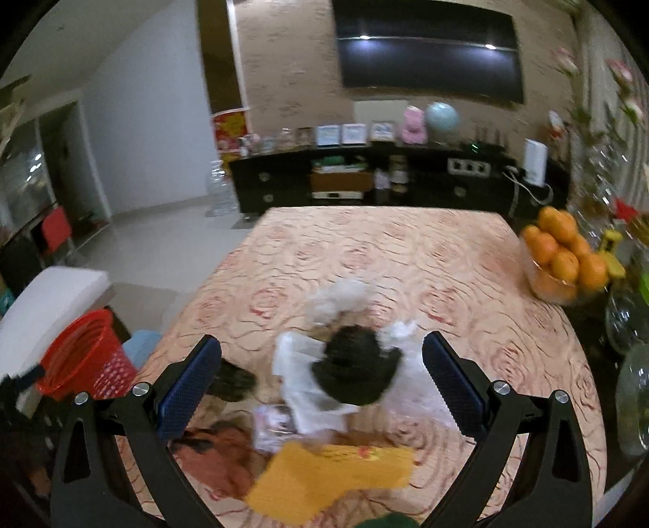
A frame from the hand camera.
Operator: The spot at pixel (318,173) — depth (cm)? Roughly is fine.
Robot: 137
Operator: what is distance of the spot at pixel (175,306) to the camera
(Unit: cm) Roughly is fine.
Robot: 102
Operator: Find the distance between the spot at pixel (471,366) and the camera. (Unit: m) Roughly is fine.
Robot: 0.08
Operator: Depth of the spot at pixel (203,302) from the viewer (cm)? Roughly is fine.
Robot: 39
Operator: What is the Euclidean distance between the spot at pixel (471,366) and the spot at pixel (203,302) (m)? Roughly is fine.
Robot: 0.41
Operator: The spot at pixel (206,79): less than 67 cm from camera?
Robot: No.
